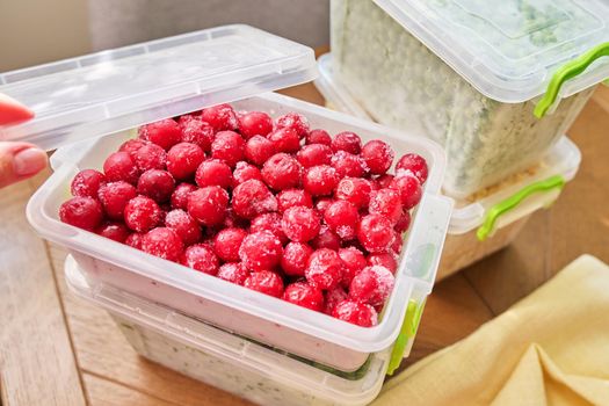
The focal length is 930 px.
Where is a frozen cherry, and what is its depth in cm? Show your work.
Position in the image: (355, 313)
Edge pixels: (334, 309), (377, 318)
Size in pixels = sqrt((377 - 334)**2 + (318 - 309)**2) = 44 px
Real size ~ 1.9 cm
Depth = focal length * real size / size in pixels = 930 * 1.9 / 44 = 40.2 cm
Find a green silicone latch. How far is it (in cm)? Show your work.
Position in the image: (515, 202)
Edge pixels: (476, 233), (559, 175)
Size in pixels = sqrt((559 - 476)**2 + (233 - 175)**2) = 101 px
Real size ~ 5.5 cm
Depth = focal length * real size / size in pixels = 930 * 5.5 / 101 = 50.6 cm
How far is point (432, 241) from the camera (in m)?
0.428
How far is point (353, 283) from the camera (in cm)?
41.2
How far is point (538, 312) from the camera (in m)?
0.507
